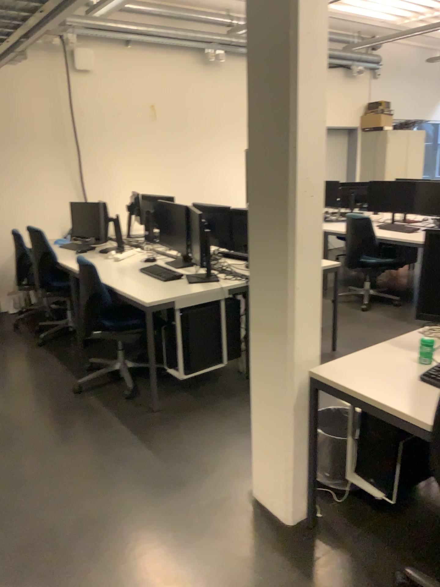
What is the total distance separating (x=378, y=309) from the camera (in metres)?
4.88

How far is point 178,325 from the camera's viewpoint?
3.20 meters

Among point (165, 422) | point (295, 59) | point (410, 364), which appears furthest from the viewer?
point (165, 422)

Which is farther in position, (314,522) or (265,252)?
(314,522)

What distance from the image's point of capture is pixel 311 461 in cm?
209

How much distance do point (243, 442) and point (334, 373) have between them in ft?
3.45

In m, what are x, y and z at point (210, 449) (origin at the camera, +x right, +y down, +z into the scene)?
(-0.04, 0.89, 2.68)

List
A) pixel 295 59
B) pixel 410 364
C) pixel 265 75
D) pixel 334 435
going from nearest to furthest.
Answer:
1. pixel 295 59
2. pixel 265 75
3. pixel 410 364
4. pixel 334 435

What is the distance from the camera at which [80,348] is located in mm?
4094

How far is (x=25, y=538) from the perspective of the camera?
2.08 m

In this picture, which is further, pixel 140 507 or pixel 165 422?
pixel 165 422

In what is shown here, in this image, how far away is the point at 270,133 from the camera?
181 centimetres

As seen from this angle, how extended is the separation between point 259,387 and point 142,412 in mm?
1224

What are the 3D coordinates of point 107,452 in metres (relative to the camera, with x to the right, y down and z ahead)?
(-0.61, 0.90, 2.68)

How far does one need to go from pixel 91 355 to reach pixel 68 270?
80cm

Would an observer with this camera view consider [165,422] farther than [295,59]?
Yes

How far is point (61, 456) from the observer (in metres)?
2.65

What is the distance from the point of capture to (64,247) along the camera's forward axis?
454 cm

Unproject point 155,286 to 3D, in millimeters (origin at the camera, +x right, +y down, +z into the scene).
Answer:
(-423, -3, 3285)

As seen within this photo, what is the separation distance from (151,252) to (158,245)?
173mm

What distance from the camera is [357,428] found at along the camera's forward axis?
2.14 metres

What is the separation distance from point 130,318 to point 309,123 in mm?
2152

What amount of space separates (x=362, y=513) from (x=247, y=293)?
1.09m
